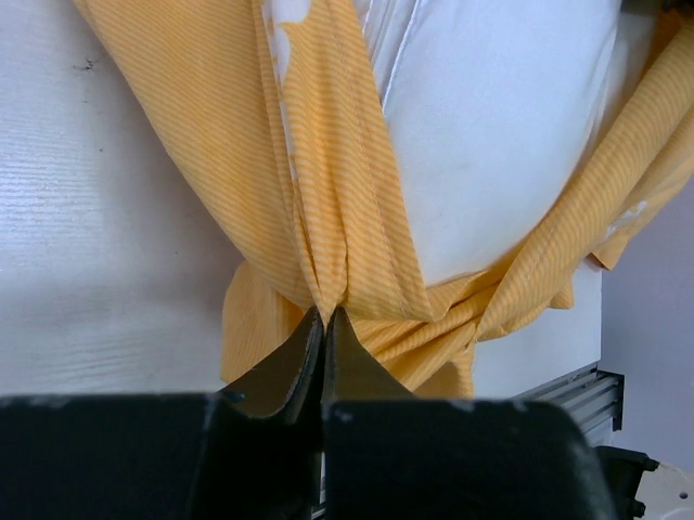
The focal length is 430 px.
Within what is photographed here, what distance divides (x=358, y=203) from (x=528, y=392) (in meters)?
0.50

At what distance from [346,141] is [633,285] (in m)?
0.74

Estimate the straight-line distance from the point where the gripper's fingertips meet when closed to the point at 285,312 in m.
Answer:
0.02

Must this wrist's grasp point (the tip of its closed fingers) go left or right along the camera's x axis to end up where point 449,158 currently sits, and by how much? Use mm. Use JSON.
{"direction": "right", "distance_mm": 49}

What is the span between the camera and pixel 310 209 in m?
0.13

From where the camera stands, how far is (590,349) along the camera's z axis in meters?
0.65

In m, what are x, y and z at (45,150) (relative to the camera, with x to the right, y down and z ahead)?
(-0.157, -0.060, 0.220)

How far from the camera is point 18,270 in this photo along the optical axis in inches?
8.48

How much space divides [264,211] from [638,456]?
469 millimetres

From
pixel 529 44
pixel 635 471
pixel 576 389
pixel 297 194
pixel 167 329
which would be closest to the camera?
pixel 297 194

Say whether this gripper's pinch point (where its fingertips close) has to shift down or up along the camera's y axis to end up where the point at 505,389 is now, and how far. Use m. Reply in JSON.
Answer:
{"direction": "down", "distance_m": 0.131}

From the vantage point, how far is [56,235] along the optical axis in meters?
0.23

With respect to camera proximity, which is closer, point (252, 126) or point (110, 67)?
point (252, 126)

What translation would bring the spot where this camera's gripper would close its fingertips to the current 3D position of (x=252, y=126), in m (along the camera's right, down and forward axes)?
(-0.029, -0.068, 0.006)

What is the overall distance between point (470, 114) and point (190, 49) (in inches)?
4.54

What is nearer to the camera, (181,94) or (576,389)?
(181,94)

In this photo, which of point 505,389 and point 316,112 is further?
point 505,389

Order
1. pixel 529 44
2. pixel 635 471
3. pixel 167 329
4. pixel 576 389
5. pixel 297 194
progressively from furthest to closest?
pixel 576 389 → pixel 635 471 → pixel 167 329 → pixel 529 44 → pixel 297 194

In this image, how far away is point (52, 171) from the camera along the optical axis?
0.731 feet

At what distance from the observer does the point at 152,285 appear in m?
0.26

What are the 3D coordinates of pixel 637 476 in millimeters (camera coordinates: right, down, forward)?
(283, 204, 408)

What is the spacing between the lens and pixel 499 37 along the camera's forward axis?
0.18 metres

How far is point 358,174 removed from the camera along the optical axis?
0.439ft

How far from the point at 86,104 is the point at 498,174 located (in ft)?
0.72

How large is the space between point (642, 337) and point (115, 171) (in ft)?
2.56

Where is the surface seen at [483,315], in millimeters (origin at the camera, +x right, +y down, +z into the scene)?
(65, 24, 199)

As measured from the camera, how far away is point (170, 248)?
26.2 cm
